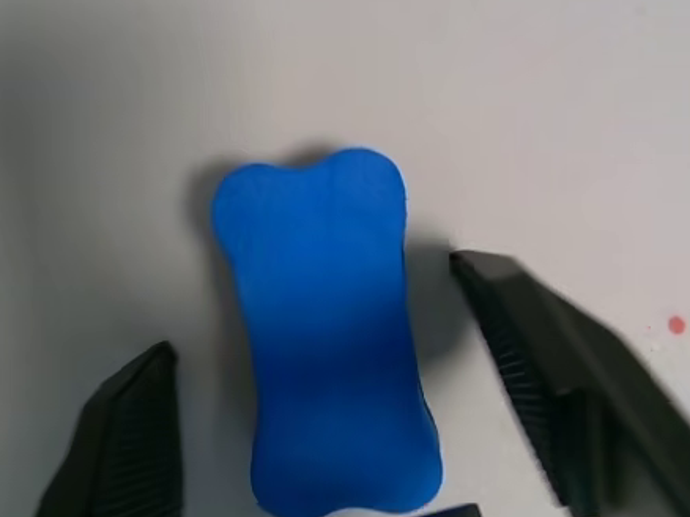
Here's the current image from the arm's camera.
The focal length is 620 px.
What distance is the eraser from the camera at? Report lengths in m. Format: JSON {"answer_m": 0.126}
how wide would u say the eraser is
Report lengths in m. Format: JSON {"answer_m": 0.033}
